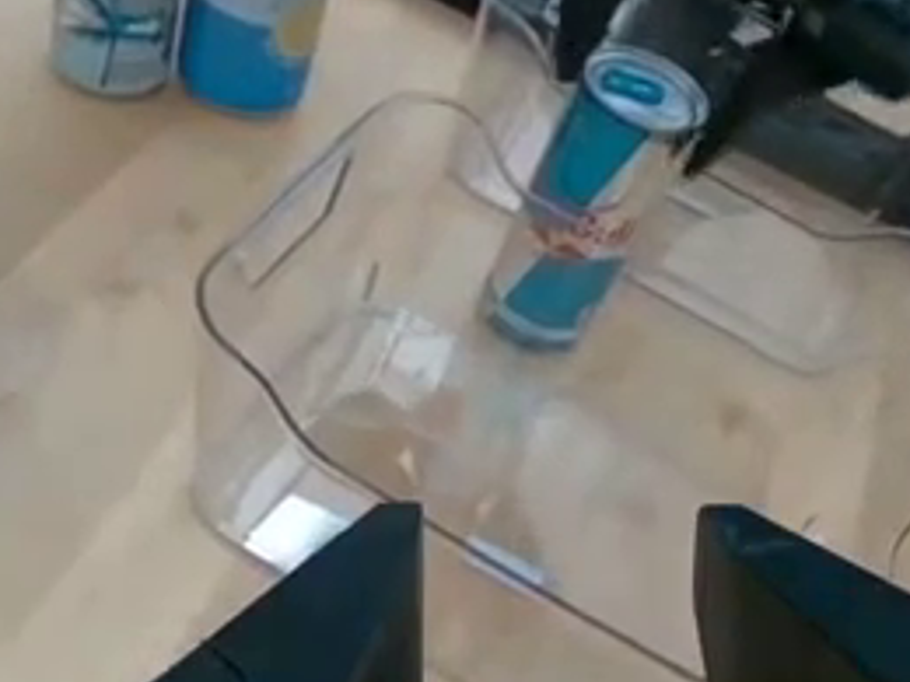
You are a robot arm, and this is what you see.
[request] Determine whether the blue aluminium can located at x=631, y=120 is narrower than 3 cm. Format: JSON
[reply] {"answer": false}
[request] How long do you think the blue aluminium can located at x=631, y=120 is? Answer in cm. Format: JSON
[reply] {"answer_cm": 14.0}
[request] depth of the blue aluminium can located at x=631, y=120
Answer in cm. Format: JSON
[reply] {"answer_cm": 44.6}
